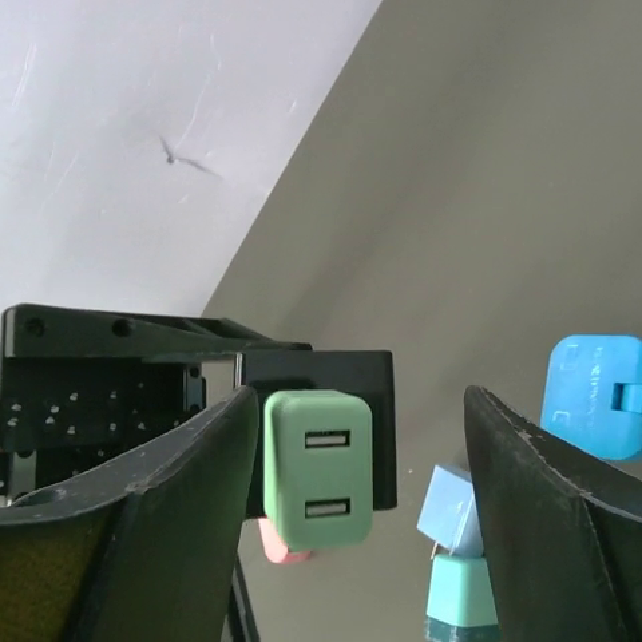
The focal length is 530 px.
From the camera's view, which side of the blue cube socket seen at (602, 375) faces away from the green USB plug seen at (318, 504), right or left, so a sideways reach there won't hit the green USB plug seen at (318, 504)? right
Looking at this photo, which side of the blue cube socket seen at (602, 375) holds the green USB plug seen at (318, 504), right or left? left
